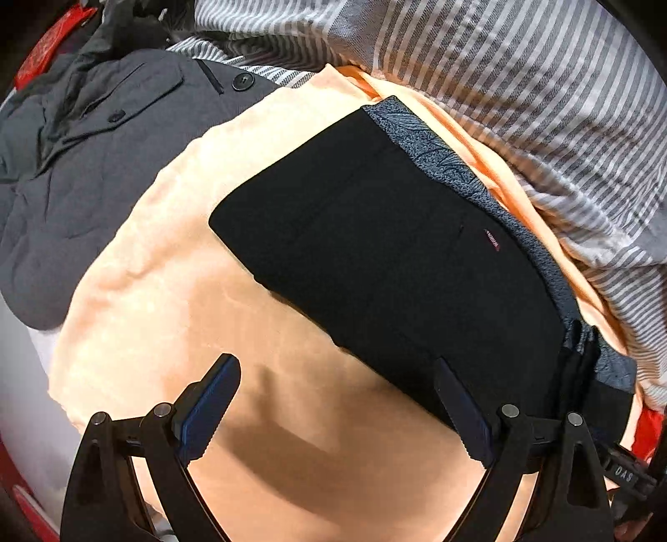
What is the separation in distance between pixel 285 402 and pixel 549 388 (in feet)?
0.763

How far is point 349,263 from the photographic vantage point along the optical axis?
0.158 metres

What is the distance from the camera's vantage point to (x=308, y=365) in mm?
158

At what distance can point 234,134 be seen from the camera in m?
0.169

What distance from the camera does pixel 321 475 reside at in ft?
0.473

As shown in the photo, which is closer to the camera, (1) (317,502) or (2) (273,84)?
(1) (317,502)

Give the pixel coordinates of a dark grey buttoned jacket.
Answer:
(75,146)

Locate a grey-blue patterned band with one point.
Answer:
[442, 167]

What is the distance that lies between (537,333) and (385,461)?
17.0 cm

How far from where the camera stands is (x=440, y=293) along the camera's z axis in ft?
0.549

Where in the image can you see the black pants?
(388,259)

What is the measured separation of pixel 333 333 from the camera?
0.498 ft

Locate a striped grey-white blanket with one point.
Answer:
(521, 84)

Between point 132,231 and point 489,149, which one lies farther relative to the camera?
point 489,149

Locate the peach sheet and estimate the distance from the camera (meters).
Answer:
[175,300], 0.147 meters

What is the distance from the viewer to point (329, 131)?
0.570 ft

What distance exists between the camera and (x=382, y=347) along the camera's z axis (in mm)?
154

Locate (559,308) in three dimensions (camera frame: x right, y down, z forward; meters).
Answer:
(0.226, 0.022, 0.192)

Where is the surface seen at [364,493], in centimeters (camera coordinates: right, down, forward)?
(1.9, 15.1, 14.5)

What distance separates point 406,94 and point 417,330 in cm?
20.5

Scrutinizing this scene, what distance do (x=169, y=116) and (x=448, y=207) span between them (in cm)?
27.0
